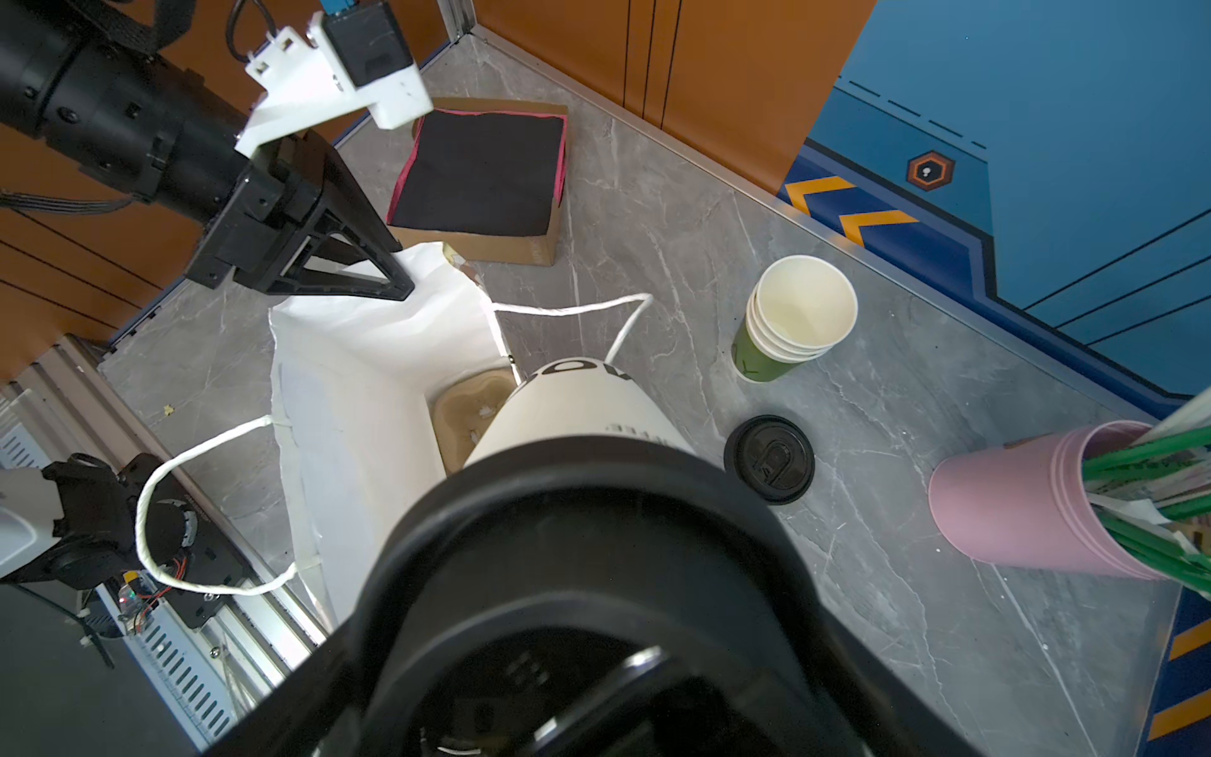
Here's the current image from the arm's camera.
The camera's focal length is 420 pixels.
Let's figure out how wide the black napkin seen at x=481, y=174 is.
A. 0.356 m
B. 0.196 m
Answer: B
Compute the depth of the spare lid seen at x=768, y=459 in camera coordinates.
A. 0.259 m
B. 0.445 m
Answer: B
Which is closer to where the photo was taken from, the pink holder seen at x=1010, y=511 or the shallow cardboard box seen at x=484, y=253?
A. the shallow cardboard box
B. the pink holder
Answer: B
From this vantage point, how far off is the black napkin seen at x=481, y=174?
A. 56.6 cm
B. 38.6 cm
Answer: A
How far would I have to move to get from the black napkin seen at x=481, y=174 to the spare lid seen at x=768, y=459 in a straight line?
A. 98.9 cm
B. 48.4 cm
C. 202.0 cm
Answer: B
